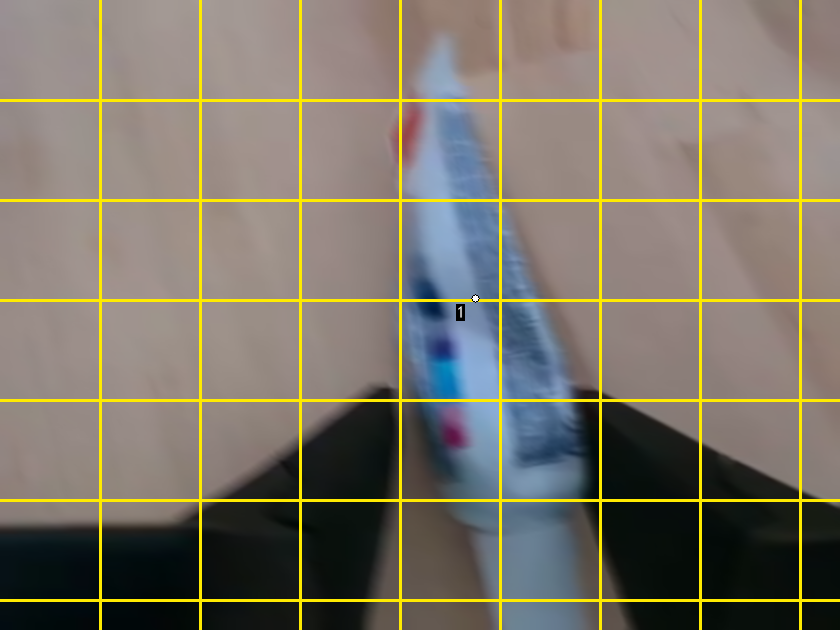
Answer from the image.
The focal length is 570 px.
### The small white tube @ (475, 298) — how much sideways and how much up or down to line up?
Left 4mm; up 28mm

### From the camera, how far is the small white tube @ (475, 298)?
89mm

